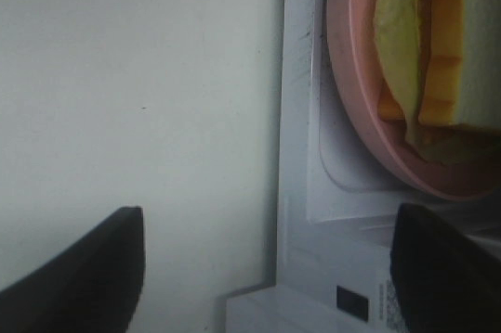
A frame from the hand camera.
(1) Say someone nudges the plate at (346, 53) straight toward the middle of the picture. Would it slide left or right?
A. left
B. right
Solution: A
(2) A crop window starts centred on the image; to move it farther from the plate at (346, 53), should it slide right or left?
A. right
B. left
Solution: B
